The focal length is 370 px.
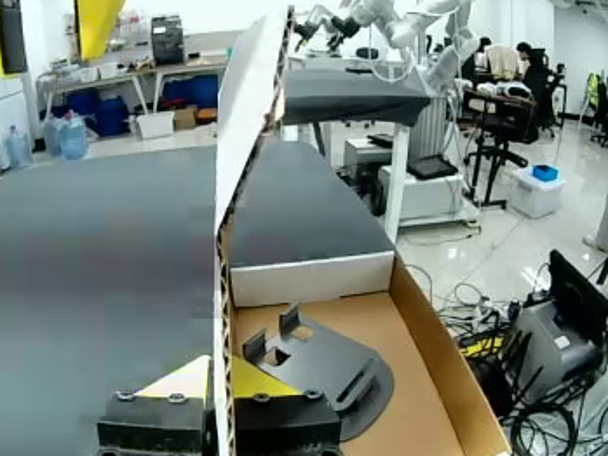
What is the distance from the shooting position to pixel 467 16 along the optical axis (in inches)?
53.55

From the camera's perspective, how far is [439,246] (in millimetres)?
1868

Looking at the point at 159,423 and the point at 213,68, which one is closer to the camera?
the point at 159,423

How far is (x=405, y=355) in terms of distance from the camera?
254 millimetres

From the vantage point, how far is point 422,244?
1.883 metres

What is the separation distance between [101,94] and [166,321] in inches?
183.55

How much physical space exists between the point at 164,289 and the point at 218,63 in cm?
430.3

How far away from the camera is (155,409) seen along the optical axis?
0.075 metres

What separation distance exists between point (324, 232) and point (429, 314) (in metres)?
0.180

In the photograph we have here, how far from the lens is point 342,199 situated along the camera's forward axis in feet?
1.609

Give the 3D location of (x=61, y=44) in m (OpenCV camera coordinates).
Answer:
(-3.150, -2.575, 3.754)

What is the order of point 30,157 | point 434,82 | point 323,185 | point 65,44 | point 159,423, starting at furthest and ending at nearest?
point 65,44
point 30,157
point 434,82
point 323,185
point 159,423

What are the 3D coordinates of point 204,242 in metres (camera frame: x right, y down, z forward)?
(-0.107, 0.016, 0.388)

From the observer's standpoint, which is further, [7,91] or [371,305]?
[7,91]

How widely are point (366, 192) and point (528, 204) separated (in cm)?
117.1

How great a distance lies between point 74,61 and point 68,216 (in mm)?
4760

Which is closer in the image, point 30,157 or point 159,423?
point 159,423

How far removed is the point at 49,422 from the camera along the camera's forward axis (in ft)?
0.573

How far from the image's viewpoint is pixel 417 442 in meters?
0.190

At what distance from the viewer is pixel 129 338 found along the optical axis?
25.5cm

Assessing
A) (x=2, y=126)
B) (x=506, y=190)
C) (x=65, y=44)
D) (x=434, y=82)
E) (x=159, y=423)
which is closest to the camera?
(x=159, y=423)

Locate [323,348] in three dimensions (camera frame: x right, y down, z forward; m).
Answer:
(0.015, 0.080, 0.236)

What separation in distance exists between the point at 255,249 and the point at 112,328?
0.165 metres
